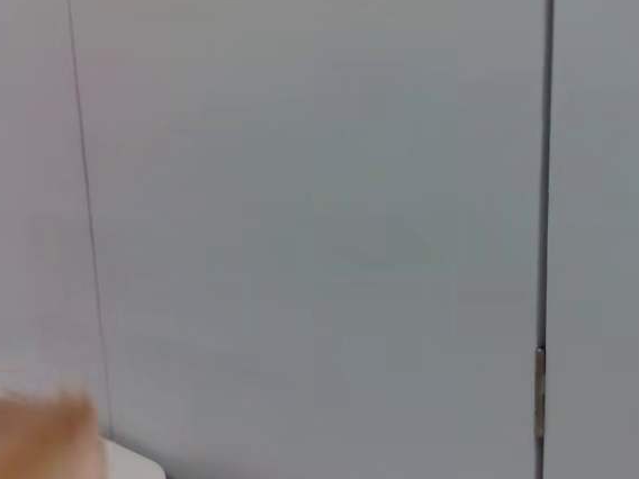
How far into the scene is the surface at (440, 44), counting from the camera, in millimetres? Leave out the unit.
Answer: 318
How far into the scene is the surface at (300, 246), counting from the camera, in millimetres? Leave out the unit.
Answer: 411
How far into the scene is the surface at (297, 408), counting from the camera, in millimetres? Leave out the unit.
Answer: 444
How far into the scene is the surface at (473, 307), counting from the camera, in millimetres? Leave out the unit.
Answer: 337
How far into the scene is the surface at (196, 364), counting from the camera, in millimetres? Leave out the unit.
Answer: 514
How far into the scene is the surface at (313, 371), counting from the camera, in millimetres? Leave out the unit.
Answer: 427
